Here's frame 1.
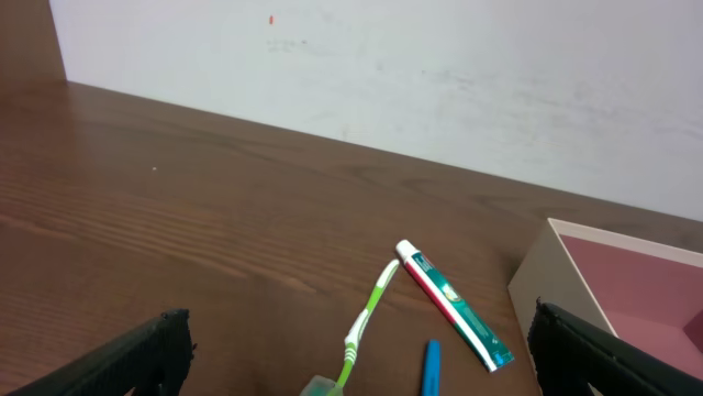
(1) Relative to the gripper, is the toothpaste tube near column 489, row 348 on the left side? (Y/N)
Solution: N
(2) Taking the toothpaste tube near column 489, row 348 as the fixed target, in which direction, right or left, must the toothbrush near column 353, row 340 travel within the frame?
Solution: right
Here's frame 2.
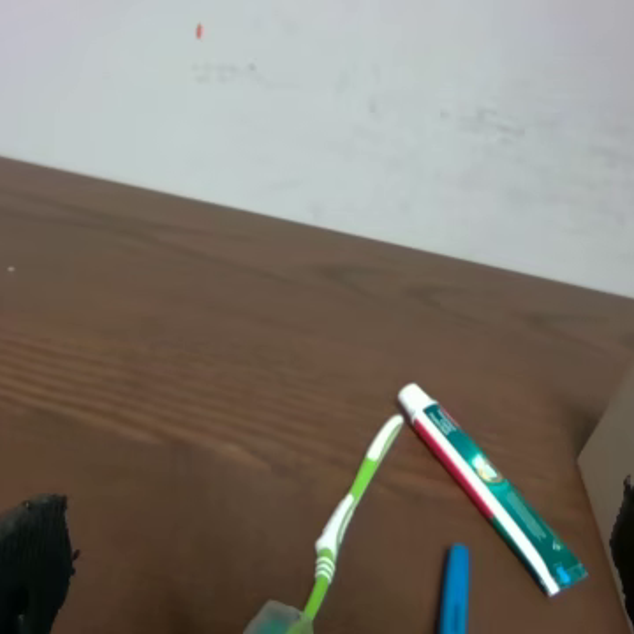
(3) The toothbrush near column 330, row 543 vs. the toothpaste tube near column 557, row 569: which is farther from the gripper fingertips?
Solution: the toothpaste tube
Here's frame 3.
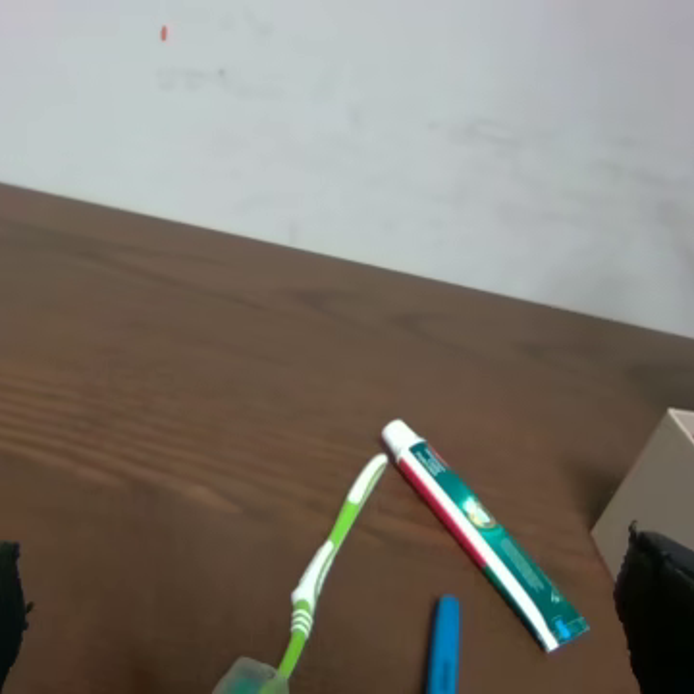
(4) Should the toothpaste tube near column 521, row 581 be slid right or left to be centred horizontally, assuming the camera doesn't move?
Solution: left
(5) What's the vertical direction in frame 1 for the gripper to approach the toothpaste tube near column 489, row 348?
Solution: down
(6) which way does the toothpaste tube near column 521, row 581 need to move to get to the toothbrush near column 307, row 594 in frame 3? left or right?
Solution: left
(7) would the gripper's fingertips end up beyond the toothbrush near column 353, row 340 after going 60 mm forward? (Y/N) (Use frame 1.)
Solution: N
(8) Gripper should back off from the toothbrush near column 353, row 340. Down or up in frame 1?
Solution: up
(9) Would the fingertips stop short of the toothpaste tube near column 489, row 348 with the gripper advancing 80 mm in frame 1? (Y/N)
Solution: Y
